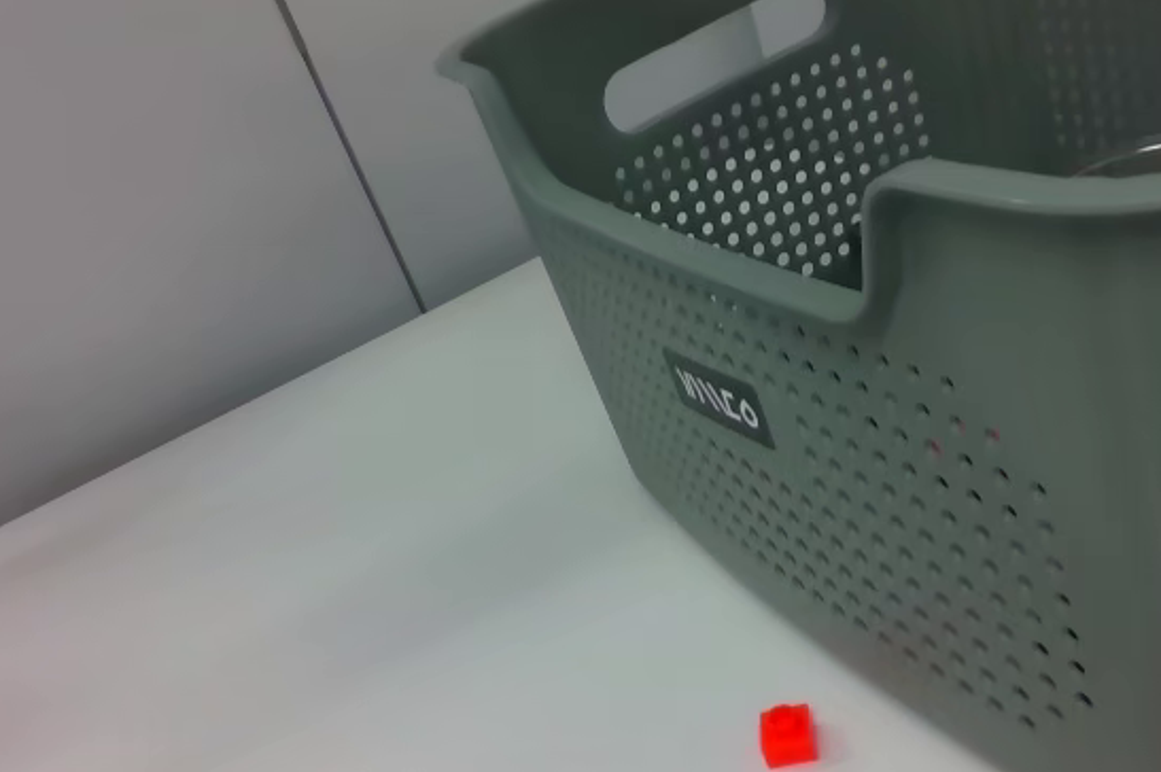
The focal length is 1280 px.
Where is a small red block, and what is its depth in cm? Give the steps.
Location: (790, 734)
Edge pixels: (785, 704), (791, 767)
Apparent size = sqrt((791 - 785)^2 + (767 - 704)^2) = 63 px
Actual size ≈ 1.9 cm
Distance from the camera = focal length * actual size / apparent size = 1280 * 1.9 / 63 = 38.6 cm
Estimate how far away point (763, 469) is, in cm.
37.6
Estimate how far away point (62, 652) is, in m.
0.59
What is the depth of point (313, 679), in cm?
50.8
